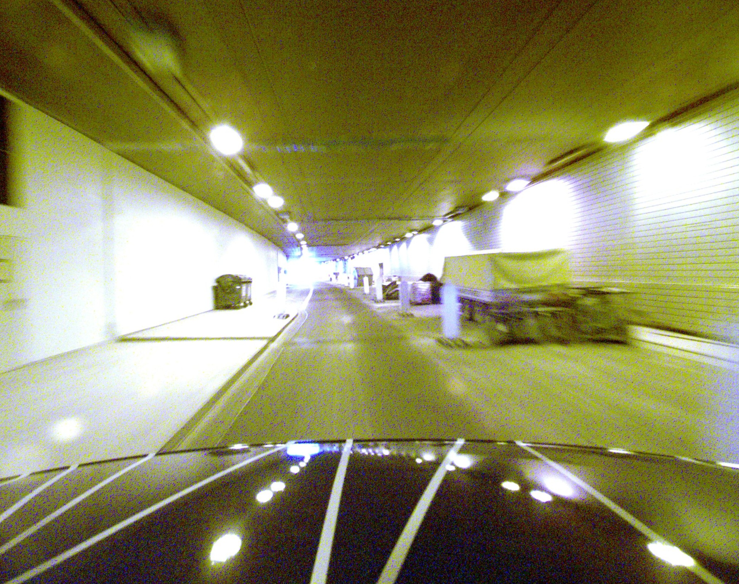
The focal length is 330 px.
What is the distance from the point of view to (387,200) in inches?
498

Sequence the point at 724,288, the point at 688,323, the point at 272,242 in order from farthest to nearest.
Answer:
1. the point at 272,242
2. the point at 688,323
3. the point at 724,288

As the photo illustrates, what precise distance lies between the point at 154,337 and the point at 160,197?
4060 mm

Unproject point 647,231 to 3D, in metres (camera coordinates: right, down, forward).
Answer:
(5.94, -1.32, 7.40)

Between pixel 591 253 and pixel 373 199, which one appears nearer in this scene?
pixel 591 253

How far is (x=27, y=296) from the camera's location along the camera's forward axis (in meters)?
5.02

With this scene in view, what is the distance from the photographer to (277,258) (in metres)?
31.8

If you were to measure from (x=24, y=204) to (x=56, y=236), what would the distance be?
0.75 m

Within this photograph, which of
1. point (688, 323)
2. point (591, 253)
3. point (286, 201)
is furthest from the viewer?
point (286, 201)

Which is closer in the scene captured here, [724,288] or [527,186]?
[724,288]

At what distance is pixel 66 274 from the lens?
227 inches

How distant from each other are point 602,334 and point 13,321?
985 cm

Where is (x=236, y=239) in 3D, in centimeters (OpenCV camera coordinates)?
(-688, -268, 1636)

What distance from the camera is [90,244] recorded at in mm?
6339

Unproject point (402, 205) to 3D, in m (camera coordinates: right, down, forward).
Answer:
(1.33, -3.70, 13.95)

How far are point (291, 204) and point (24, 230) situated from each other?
28.0 ft

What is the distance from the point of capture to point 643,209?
7464 millimetres

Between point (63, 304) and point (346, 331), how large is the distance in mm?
6172

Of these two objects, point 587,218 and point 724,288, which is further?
point 587,218

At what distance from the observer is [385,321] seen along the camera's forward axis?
1097cm

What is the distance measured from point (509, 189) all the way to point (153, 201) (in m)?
11.1

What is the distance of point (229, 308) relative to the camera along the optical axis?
1364 centimetres

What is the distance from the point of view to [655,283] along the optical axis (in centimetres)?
734
